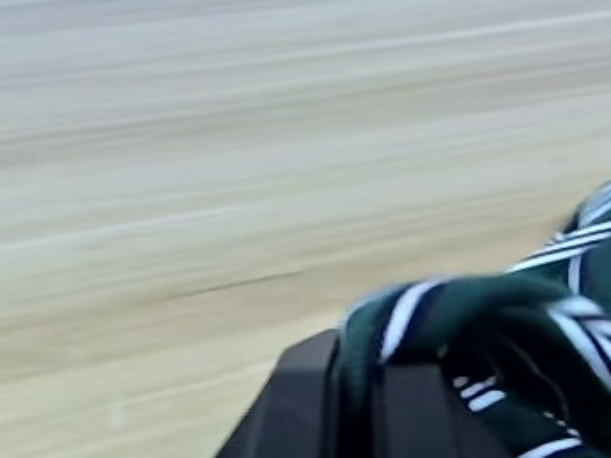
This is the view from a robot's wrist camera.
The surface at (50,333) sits 19.7 centimeters from the camera.
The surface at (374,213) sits 25.2 centimeters from the camera.
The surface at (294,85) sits 36.3 centimeters from the camera.
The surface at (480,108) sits 32.5 centimeters from the camera.
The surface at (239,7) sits 48.2 centimeters from the camera.
